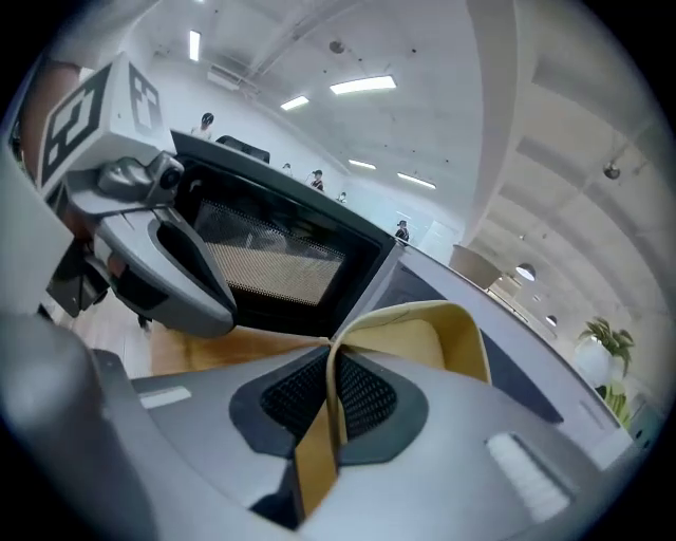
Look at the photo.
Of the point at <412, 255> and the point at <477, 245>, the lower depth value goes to the point at <412, 255>.
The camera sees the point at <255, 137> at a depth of 11.2 ft.
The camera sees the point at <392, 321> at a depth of 0.4 ft.
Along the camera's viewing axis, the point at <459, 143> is 7.4 ft out.
